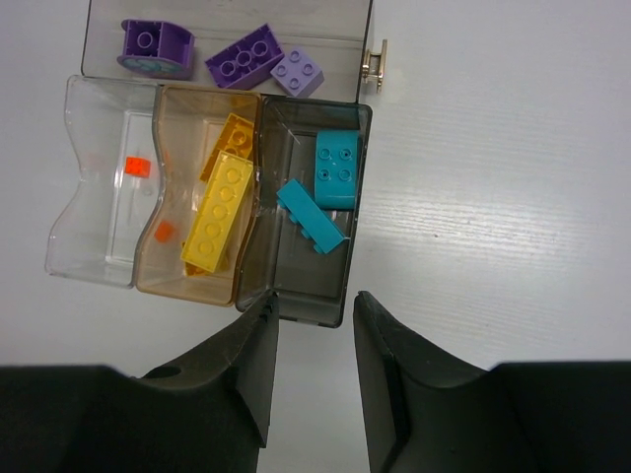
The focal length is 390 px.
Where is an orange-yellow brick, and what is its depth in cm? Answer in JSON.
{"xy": [229, 182], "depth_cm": 31.5}
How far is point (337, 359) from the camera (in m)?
0.335
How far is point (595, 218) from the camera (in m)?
0.306
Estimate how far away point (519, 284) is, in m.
0.314
